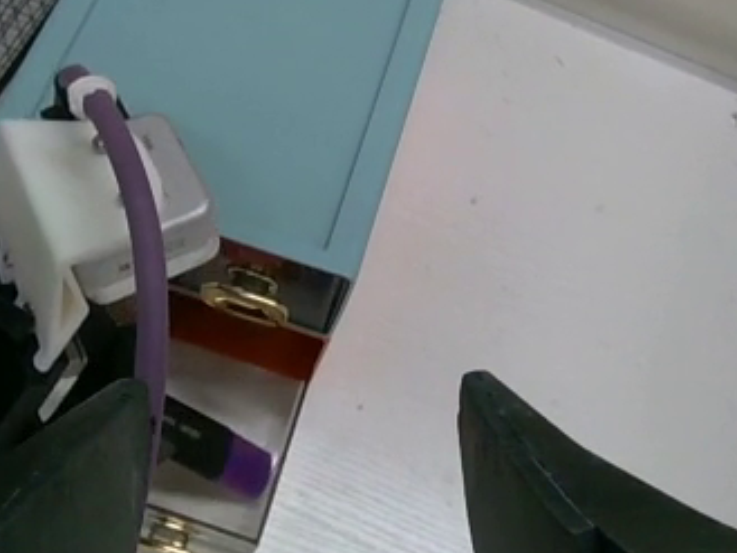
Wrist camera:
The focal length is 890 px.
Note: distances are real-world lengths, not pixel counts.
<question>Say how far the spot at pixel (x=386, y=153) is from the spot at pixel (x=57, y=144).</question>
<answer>Approx. 0.172 metres.</answer>
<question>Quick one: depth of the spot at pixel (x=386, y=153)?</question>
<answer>Approx. 0.383 metres.</answer>
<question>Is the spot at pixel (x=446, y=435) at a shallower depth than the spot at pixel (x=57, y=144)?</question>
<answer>No.</answer>
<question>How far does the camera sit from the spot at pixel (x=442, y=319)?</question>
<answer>Approx. 0.519 metres.</answer>
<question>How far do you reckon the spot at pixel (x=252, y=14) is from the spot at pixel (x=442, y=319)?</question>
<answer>Approx. 0.209 metres.</answer>
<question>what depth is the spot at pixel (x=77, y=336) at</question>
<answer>Approx. 0.253 metres.</answer>
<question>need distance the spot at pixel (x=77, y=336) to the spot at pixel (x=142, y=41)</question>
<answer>Approx. 0.179 metres.</answer>
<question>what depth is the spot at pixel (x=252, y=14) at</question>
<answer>Approx. 0.402 metres.</answer>
